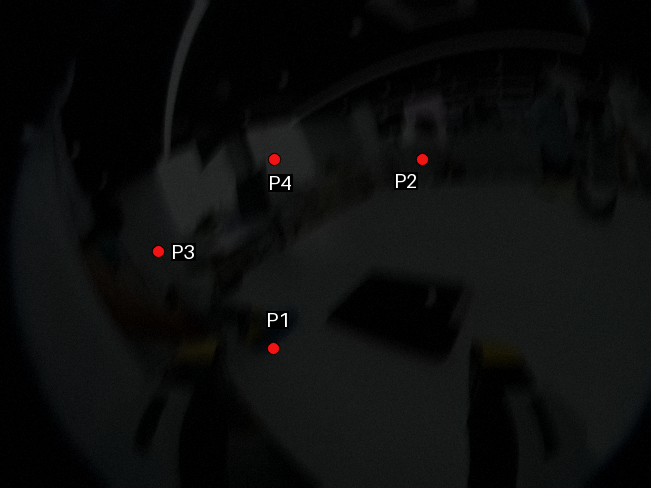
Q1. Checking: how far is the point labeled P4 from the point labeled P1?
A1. Roughly 16.7 ft

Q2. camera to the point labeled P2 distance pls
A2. Roughly 6.5 ft

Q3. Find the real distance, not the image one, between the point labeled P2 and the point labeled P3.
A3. Roughly 14.3 ft

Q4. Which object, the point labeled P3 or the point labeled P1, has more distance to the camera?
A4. The point labeled P3

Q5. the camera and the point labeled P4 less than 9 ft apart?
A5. No

